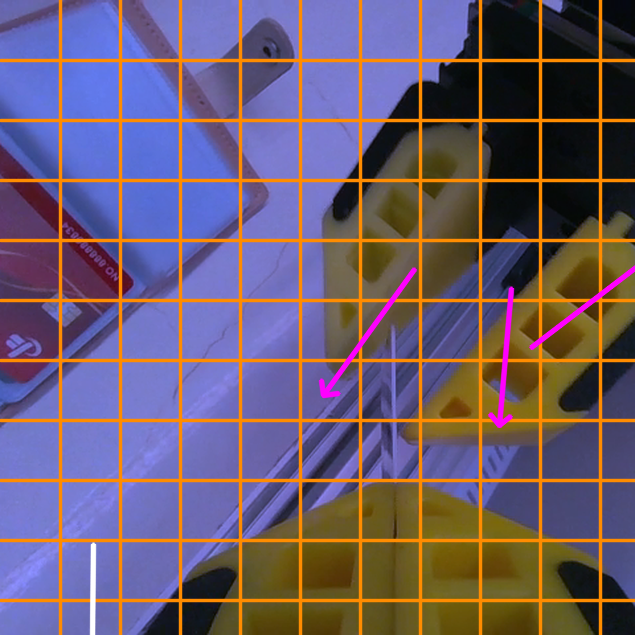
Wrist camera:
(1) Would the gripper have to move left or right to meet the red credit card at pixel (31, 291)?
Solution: Left
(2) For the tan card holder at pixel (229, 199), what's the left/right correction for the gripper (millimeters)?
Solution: Left 73 mm
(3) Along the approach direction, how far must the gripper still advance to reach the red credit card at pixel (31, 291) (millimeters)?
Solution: ~97 mm
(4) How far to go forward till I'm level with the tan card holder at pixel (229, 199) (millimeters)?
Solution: ~161 mm
